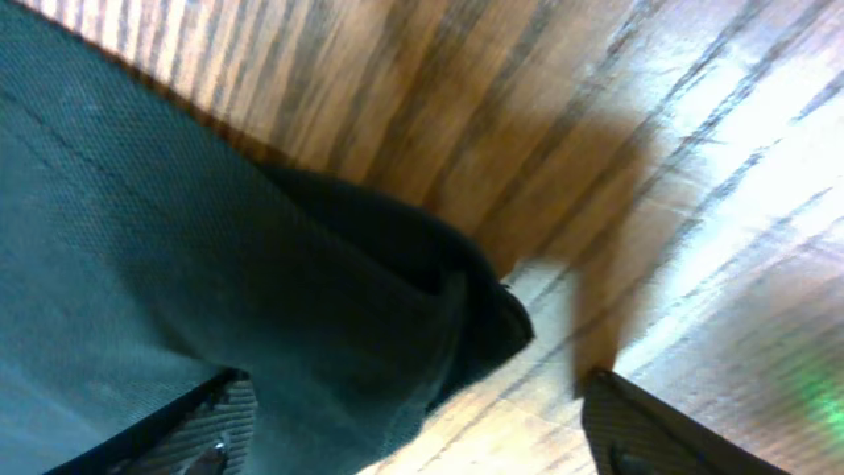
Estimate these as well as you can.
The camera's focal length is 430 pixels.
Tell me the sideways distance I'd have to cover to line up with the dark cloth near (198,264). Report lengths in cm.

left 4.2 centimetres

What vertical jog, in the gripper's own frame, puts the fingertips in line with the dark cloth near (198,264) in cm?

up 3.2 centimetres

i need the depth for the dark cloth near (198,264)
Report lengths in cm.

8.1 centimetres

